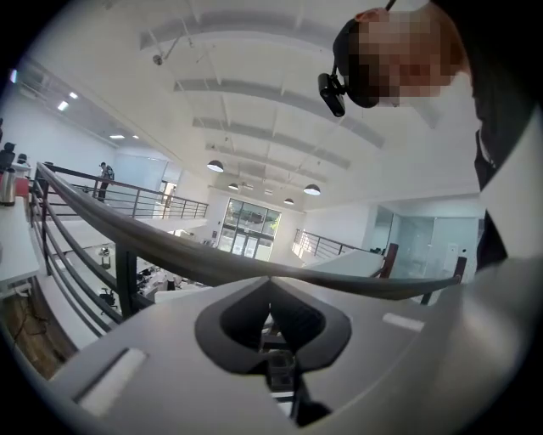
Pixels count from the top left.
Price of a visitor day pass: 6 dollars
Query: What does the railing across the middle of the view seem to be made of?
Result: It looks like it is made of metal.
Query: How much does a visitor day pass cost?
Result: 6 dollars
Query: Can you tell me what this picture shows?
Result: A wide-angle view past a dark gripper shows a bright, white two-level interior with railings and hanging lamps, and a person with a blurred-out face leaning in at the upper right.
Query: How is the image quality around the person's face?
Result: The face is pixelated, so its features can't be made out.
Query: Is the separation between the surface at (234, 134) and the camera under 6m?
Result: yes
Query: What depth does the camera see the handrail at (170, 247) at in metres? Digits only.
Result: 0.20
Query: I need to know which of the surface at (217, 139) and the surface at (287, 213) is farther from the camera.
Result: surface at (287, 213)
